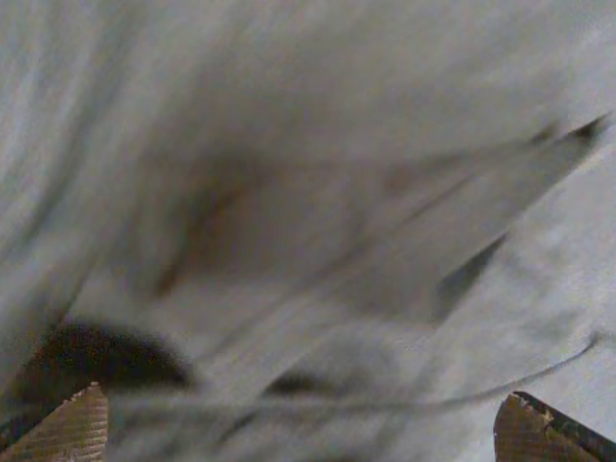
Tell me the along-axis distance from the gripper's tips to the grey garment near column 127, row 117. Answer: 2.9 inches.
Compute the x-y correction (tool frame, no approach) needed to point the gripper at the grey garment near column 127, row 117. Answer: 2.2 inches to the left, 1.9 inches up.
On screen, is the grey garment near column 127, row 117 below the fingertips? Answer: No.
